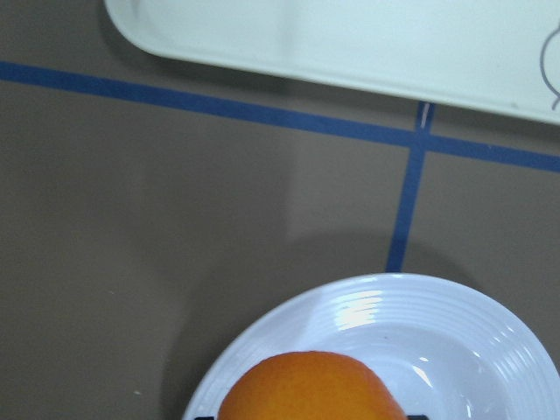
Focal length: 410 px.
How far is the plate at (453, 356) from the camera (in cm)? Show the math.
True span ~ 17.2 cm
Opposite edges: (228, 346), (542, 346)
Span in pixels = 542 - 228 = 314 px
Distance from the camera = focal length * true span / span in pixels = 410 * 17.2 / 314 = 22.5 cm
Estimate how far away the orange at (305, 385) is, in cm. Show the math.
True span ~ 5.5 cm
Opposite edges: (234, 385), (384, 385)
Span in pixels = 384 - 234 = 150 px
Distance from the camera = focal length * true span / span in pixels = 410 * 5.5 / 150 = 15.0 cm
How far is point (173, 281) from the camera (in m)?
0.229
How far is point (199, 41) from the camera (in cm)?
21.5
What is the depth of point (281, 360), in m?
0.150
